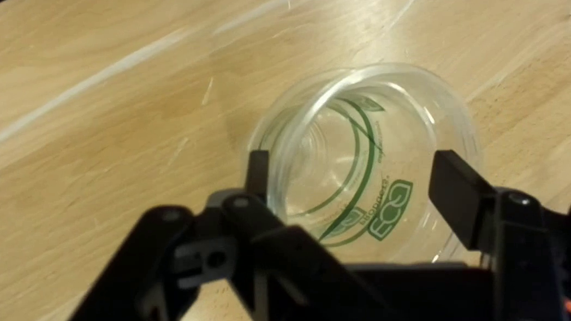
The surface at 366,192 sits 29 cm from the camera.
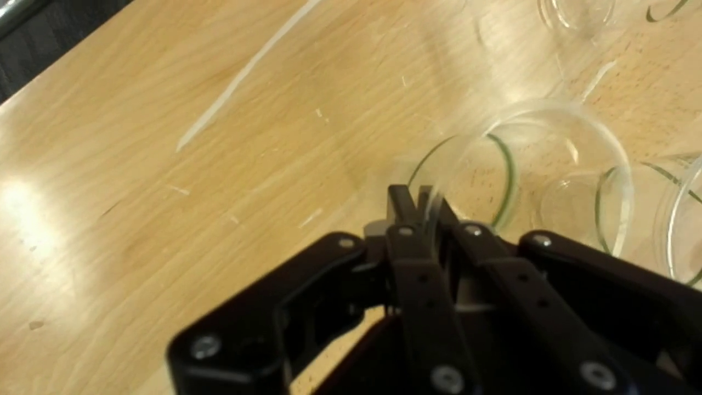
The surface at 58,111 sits 22 cm from the camera.
